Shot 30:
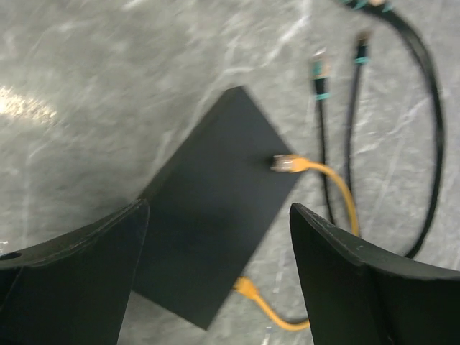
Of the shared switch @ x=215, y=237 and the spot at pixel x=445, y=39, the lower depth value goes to the shared switch @ x=215, y=237.
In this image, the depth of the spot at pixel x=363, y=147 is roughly 35 centimeters.
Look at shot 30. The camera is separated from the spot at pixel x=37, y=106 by 16 centimeters.
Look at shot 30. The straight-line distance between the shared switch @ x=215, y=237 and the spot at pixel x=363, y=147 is 25 centimeters.
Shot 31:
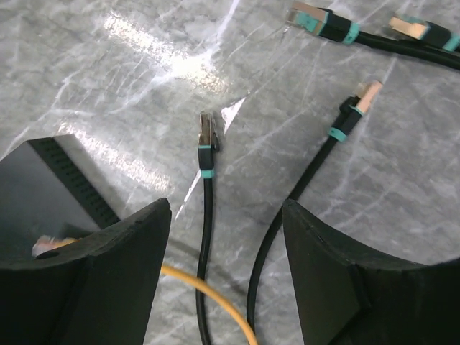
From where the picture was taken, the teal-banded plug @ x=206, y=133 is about 18 centimeters away.
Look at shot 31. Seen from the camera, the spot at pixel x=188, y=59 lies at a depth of 18 centimeters.
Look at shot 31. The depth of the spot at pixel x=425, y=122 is 19 centimeters.
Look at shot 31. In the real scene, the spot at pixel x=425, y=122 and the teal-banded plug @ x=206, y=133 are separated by 15 centimeters, point to point.
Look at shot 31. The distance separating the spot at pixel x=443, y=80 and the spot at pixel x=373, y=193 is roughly 9 centimeters.
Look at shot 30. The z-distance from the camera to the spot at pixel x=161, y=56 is 20 centimeters.
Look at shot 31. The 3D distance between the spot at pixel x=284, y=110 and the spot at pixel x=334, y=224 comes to 9 centimeters.
